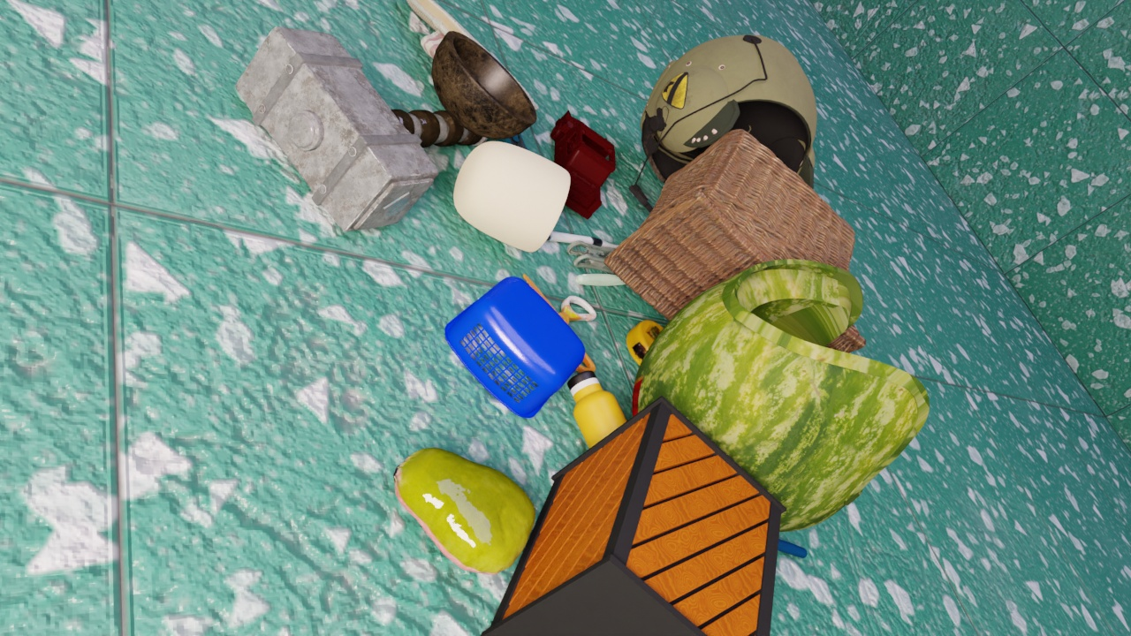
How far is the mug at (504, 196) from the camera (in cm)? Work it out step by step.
Edge pixels: (459, 170), (559, 217)
Actual span ≈ 11.4 cm
Span in pixels = √((559 − 459)² + (217 − 170)²) = 110 px
Focal length ≈ 810 px
Distance = focal length × actual span ÷ span in pixels = 810 × 11.4 ÷ 110 = 83.9 cm
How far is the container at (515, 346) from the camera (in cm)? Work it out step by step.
Edge pixels: (472, 303), (559, 389)
Actual span ≈ 11.1 cm
Span in pixels = √((559 − 472)² + (389 − 303)²) = 122 px
Distance = focal length × actual span ÷ span in pixels = 810 × 11.1 ÷ 122 = 73.7 cm
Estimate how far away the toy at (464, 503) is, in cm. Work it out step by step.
Edge pixels: (403, 461), (521, 552)
Actual span ≈ 10.9 cm
Span in pixels = √((521 − 403)² + (552 − 461)²) = 149 px
Distance = focal length × actual span ÷ span in pixels = 810 × 10.9 ÷ 149 = 59.3 cm
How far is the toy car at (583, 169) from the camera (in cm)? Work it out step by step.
Edge pixels: (583, 123), (583, 217)
Actual span ≈ 12.0 cm
Span in pixels = 217 − 123 = 94 px
Distance = focal length × actual span ÷ span in pixels = 810 × 12.0 ÷ 94 = 103.4 cm
